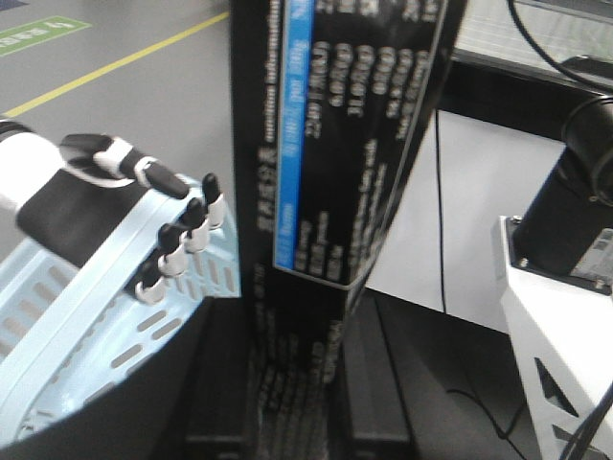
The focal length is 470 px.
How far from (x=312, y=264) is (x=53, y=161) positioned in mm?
317

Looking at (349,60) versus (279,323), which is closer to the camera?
(349,60)

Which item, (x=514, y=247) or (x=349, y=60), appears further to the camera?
(x=514, y=247)

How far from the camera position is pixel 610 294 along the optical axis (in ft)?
1.400

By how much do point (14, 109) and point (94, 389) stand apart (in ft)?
6.526

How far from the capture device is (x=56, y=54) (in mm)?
2642

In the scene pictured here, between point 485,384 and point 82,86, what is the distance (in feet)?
7.202

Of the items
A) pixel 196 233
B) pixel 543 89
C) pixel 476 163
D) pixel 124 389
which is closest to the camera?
pixel 124 389

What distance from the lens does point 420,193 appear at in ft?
2.778

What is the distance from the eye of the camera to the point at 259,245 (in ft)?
0.233

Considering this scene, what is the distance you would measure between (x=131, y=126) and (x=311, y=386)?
217.4cm

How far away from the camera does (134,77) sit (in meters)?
2.505

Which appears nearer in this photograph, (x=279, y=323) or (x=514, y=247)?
(x=279, y=323)

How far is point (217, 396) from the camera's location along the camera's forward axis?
0.076 m

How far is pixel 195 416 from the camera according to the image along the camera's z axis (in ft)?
0.236

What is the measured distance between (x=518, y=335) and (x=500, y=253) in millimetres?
81

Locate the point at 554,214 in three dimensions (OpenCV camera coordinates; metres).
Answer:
(0.228, 0.005, 0.420)

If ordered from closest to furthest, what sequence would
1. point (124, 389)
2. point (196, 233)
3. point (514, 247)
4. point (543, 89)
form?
point (124, 389), point (196, 233), point (514, 247), point (543, 89)

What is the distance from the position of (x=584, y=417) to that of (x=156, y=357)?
44.1 cm

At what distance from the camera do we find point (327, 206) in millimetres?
62

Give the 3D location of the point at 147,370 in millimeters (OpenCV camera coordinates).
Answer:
(-24, 27, 79)

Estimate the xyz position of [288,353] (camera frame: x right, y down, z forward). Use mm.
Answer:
(-1, 26, 86)

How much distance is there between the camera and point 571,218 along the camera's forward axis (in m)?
0.408
